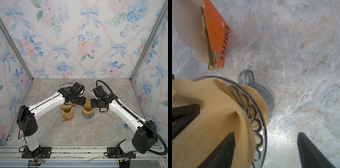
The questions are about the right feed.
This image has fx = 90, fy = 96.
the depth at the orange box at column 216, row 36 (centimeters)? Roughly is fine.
22cm
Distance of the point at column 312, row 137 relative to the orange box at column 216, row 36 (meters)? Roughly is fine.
0.32m
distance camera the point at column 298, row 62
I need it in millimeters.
234mm
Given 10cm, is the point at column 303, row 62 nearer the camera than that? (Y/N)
N
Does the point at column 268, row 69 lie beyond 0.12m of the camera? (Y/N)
Y
